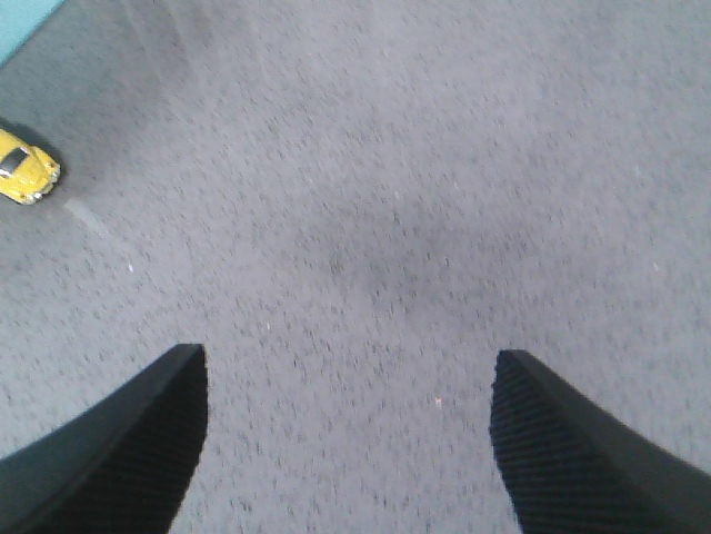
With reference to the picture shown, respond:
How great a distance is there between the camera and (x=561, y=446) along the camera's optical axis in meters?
0.09

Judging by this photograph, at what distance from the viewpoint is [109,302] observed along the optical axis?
40.3 cm

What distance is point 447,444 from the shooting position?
346mm

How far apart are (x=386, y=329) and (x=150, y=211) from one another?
20.4 cm

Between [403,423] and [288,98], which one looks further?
[288,98]

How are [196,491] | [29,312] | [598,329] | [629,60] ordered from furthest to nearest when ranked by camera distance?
[629,60] → [29,312] → [598,329] → [196,491]

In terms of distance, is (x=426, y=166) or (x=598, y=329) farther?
(x=426, y=166)

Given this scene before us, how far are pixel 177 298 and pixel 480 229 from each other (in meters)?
0.23

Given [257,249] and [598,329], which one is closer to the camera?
[598,329]

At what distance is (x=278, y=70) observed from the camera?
46.2 centimetres

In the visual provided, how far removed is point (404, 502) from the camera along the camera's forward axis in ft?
1.10

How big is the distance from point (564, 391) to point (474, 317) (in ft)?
0.94

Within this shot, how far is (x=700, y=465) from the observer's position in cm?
33.1

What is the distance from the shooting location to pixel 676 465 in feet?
0.24

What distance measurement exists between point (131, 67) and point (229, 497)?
35.2 centimetres

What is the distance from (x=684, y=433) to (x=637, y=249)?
0.406 ft

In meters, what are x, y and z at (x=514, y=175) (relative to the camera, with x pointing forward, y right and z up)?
(0.421, 0.125, 0.061)

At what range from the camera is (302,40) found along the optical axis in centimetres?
47.7

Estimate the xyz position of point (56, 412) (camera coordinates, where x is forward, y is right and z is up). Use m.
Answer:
(0.371, -0.199, -0.106)

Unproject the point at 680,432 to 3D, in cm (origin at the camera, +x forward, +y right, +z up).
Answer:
(33.9, 20.2, -10.9)

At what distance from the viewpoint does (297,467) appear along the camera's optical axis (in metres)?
0.35

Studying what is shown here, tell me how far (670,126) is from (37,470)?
1.562 ft

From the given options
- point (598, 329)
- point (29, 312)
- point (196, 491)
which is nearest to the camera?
point (196, 491)
